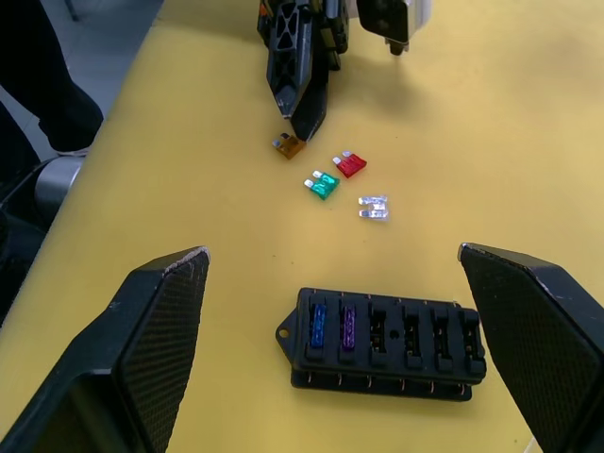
Q1. In this photo, does the black fuse box at (383, 344) lie less than 40cm from the point the shot was taken from? Reply YES or NO.
A1. YES

Q2. How far is the point at (59, 210) from me, looking through this camera?
A2. Close to 24cm.

Q3. What's the depth to the point at (329, 330)?
A3. 18cm from the camera.

Q4. Tell me if the point at (533, 431) is beyond 3.1cm from the camera. Reply YES or NO.
A4. YES

Q5. Estimate, in the real 3D scene, the distance from the black fuse box at (383, 344) to the point at (533, 431).
A5. Approximately 11cm.

